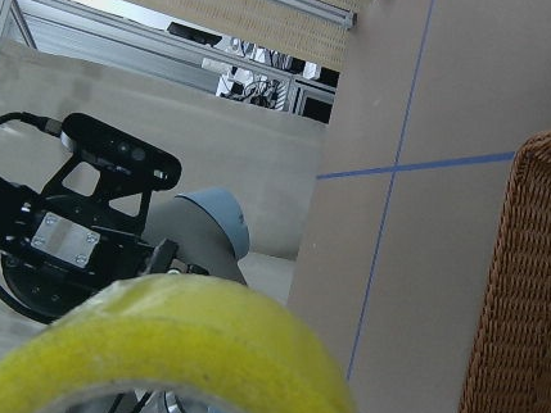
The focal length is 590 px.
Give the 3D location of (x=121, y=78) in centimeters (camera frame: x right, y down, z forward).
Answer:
(-47.1, -39.2, 181.4)

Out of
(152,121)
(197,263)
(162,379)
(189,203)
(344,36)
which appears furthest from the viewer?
(152,121)

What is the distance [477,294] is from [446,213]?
143mm

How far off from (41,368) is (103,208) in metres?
0.321

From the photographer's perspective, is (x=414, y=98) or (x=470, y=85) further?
(x=414, y=98)

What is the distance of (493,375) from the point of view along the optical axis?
57.4cm

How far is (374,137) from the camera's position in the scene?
1.112m

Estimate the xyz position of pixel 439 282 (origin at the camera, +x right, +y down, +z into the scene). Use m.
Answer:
(0.220, 0.102, 0.792)

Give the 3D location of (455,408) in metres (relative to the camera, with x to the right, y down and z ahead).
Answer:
(0.212, 0.239, 0.701)

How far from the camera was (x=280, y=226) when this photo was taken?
74.26 inches

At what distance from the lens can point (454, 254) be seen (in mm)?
777

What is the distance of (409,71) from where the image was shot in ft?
3.387

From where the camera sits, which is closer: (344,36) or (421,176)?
(421,176)

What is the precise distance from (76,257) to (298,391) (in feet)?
0.887

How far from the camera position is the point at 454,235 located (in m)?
0.787

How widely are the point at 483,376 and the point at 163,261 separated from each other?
1.194 ft

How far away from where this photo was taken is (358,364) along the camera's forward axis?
960 mm

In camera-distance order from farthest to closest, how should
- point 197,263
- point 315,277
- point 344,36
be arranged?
point 344,36, point 315,277, point 197,263

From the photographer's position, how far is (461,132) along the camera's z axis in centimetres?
82.5

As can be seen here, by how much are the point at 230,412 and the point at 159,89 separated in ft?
5.918

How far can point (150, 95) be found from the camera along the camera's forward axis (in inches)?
72.11

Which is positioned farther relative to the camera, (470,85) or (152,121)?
(152,121)

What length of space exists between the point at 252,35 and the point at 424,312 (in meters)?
1.152
